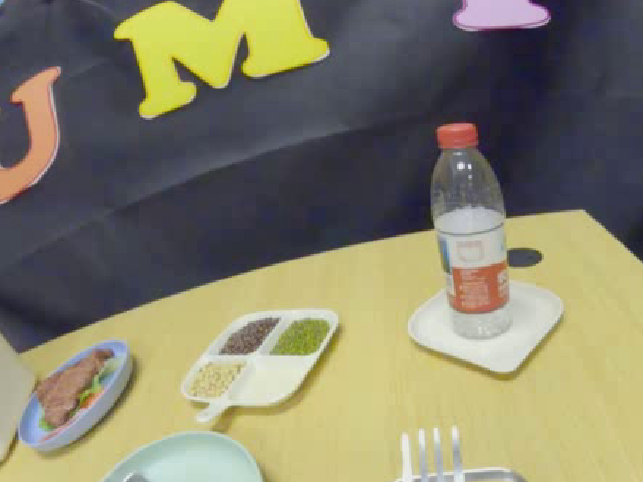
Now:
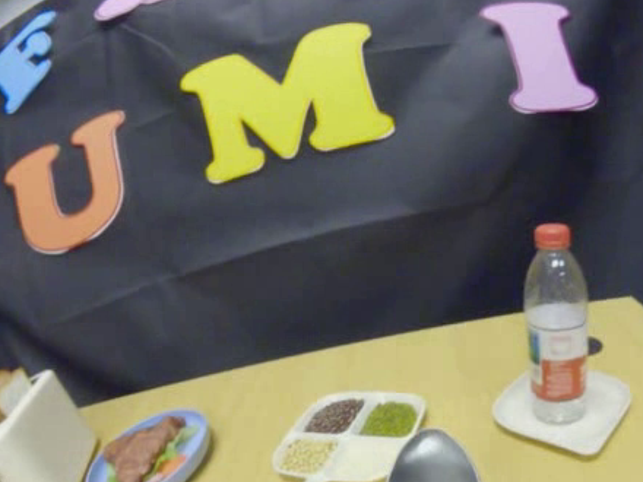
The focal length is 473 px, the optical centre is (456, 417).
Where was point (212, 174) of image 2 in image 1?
[145, 111]
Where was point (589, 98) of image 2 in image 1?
[541, 17]
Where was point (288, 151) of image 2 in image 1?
[220, 81]
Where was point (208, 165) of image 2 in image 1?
[140, 103]
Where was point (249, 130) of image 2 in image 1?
[180, 66]
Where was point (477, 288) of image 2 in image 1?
[418, 204]
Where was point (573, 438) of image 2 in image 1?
[491, 355]
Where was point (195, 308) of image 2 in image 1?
[131, 242]
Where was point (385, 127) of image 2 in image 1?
[319, 51]
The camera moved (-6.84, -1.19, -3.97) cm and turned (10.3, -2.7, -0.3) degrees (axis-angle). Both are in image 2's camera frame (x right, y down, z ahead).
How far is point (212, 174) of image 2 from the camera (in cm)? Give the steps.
Same point in image 1: (145, 111)
Lens distortion: too large to triangulate
Depth by eye ≈ 66.1 cm
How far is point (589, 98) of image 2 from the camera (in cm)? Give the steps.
Same point in image 1: (541, 17)
Lens distortion: too large to triangulate
Depth by eye ≈ 65.3 cm
